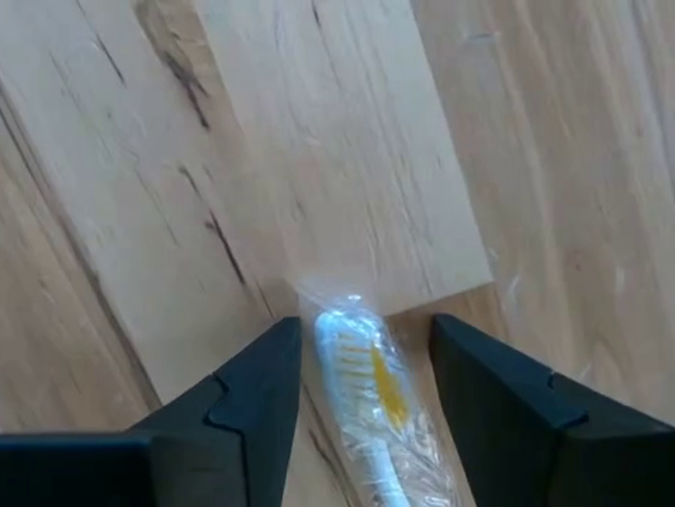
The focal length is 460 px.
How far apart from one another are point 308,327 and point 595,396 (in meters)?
0.06

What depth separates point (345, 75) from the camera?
0.10 metres

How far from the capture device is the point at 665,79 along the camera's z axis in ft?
0.32

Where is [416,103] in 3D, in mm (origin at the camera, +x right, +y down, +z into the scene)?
(17, -32, 97)

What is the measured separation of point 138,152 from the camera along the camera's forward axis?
100 mm

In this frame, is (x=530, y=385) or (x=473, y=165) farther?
(x=473, y=165)

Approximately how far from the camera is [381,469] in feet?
0.36

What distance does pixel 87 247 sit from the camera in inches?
4.09

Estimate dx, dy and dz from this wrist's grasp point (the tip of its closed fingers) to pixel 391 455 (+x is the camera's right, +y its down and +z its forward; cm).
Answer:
(0.4, 3.0, 0.0)

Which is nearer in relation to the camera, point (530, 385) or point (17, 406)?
point (530, 385)

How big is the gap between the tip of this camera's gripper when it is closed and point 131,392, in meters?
0.06

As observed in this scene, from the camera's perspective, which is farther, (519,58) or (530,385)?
(519,58)

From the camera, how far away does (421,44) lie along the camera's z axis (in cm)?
9.5

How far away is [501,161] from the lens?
9.9cm

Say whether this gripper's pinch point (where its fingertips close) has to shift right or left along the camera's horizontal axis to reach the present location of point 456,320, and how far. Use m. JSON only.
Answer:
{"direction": "right", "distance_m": 0.018}

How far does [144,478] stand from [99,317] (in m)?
0.08

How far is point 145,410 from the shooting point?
0.11 meters

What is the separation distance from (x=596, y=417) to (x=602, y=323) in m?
0.05

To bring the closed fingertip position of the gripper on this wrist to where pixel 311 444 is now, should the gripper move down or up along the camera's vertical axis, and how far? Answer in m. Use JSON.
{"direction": "down", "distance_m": 0.028}

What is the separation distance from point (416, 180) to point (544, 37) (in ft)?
0.13

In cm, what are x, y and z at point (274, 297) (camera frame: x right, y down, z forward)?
(-1.4, 1.0, 10.5)

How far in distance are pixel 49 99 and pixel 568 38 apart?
0.11 metres

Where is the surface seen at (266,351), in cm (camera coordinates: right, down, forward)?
(-1.3, 1.8, 8.2)

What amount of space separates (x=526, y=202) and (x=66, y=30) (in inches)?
4.19

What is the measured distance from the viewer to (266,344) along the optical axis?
86 millimetres
